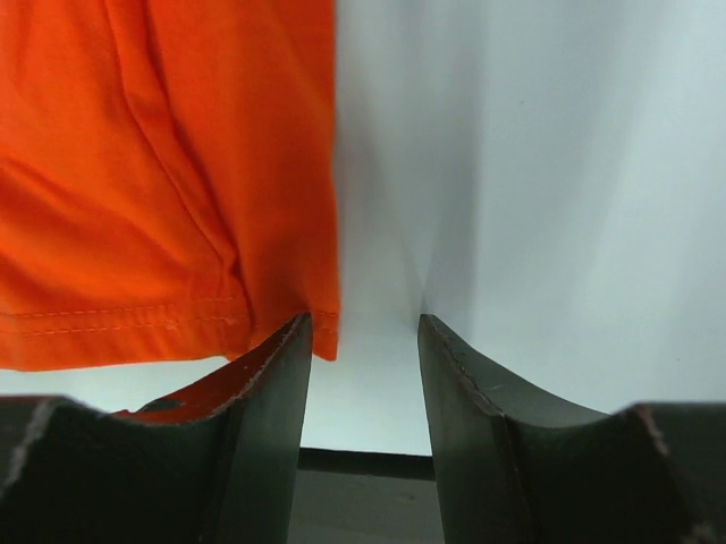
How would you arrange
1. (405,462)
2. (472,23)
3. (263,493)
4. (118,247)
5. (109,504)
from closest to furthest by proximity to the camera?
(109,504) < (263,493) < (472,23) < (118,247) < (405,462)

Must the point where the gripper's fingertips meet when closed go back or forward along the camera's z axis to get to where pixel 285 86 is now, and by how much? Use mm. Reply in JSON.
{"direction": "back", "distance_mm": 26}

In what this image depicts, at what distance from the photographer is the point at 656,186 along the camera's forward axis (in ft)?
0.419

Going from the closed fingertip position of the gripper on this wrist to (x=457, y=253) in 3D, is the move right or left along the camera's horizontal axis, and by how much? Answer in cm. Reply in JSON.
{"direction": "right", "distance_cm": 3.1}

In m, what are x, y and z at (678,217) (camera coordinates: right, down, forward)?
(0.093, -0.016, 0.130)

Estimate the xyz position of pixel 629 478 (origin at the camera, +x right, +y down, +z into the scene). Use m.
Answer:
(0.022, 0.017, 0.036)

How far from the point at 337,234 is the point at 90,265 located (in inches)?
3.23

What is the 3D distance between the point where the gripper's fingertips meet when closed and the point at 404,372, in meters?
0.030

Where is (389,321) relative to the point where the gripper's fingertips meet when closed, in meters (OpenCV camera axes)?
(0.009, 0.000, 0.009)

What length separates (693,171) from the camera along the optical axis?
12.5cm

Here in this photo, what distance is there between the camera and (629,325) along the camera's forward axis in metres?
0.146

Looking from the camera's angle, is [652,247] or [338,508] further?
[338,508]

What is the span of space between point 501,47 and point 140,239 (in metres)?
0.122

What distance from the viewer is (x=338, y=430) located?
0.593 ft

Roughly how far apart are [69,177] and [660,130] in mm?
174

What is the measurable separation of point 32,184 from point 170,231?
48 millimetres

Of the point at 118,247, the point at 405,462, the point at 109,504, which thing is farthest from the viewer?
the point at 405,462

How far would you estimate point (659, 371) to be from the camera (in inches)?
5.96

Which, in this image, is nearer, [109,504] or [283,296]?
[109,504]

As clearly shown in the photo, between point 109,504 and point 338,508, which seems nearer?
point 109,504

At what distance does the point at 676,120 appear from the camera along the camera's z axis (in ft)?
0.395

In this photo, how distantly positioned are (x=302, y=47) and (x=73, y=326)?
0.117 m

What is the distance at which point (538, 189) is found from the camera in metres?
0.133

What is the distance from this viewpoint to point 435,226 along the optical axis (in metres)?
0.142

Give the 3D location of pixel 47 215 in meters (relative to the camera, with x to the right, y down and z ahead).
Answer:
(-0.103, -0.018, 0.143)

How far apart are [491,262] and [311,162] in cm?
6.5

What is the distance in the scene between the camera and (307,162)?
13.2cm
